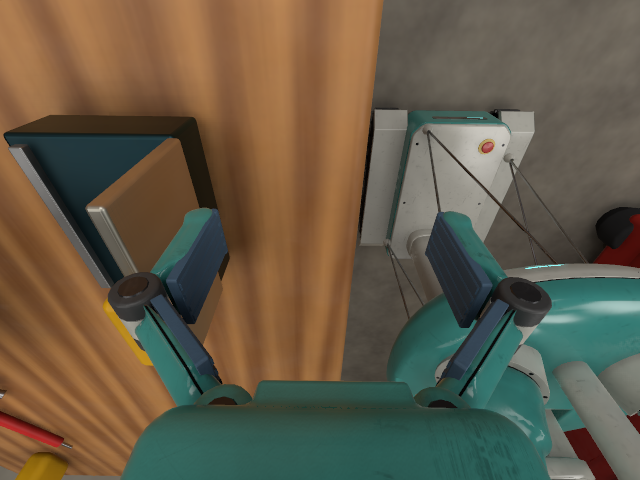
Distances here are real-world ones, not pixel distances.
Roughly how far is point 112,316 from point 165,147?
0.287 feet

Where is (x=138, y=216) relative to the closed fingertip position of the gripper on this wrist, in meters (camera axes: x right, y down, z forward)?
(-0.084, -0.006, -0.007)

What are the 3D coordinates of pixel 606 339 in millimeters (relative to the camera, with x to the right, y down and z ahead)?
(422, 147, 429)

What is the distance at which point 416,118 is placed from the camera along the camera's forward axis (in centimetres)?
89.0

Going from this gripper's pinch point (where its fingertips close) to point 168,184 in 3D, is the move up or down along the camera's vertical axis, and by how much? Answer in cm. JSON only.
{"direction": "up", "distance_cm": 2.5}

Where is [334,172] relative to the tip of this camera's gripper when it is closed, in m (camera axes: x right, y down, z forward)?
(0.008, -0.048, 0.091)

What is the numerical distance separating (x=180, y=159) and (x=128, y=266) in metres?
0.071

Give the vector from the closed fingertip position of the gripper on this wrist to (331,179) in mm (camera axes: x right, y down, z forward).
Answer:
(6, -44, 95)

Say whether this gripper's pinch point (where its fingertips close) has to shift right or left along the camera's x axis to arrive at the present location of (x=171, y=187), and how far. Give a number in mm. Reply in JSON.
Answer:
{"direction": "left", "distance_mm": 84}

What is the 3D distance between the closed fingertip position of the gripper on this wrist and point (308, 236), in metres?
0.132

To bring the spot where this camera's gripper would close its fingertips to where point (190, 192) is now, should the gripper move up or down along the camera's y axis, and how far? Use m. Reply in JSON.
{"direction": "up", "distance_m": 0.025}

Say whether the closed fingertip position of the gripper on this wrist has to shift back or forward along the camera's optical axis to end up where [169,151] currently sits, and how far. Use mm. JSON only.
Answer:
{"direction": "forward", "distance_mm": 18}

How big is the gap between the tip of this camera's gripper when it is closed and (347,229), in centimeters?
12.7

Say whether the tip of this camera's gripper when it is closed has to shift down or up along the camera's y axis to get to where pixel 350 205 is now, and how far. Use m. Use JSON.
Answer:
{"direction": "up", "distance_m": 0.025}

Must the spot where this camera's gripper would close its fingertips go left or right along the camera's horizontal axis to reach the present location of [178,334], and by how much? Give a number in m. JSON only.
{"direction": "left", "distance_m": 0.042}

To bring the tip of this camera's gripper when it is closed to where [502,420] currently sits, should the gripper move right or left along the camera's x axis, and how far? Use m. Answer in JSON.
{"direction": "right", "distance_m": 0.029}

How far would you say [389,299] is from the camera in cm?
164.3

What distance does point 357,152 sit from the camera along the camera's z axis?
21.8 cm

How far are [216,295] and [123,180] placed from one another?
12.5 cm

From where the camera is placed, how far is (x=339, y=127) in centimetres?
20.6
